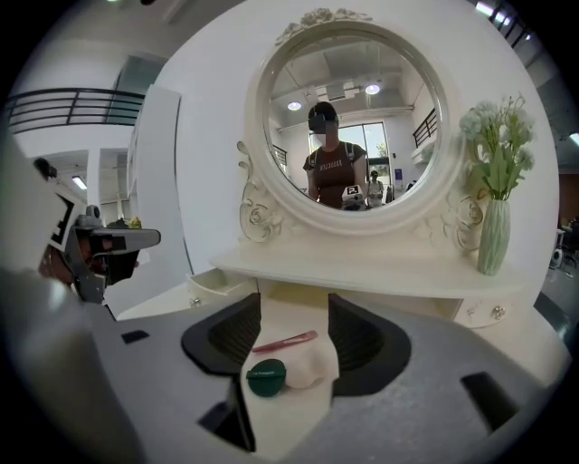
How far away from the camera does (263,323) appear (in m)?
0.22

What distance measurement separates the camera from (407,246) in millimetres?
229

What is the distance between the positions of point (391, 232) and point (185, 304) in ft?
1.64

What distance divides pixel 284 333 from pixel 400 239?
0.28 meters

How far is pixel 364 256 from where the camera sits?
27.2cm

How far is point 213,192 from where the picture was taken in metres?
0.54

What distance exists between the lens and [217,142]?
1.561 feet

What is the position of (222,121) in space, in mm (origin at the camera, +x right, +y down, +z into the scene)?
(-286, -437, 445)

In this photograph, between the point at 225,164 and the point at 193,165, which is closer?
the point at 225,164

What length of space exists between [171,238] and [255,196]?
2.406 feet

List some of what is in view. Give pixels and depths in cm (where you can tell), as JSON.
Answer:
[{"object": "green compact", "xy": [267, 378]}, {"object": "pink stick", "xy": [283, 343], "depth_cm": 17.2}]

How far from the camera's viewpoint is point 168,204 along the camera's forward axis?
66.8 centimetres

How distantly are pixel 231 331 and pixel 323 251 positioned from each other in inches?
10.79

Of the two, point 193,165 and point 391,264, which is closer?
point 391,264

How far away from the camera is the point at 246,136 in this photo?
330 millimetres

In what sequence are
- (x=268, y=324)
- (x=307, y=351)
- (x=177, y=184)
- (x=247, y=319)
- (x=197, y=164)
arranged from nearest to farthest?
(x=247, y=319)
(x=307, y=351)
(x=268, y=324)
(x=197, y=164)
(x=177, y=184)

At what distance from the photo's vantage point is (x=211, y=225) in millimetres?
587

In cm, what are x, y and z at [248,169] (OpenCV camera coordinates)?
(-12.2, -16.4, 36.2)
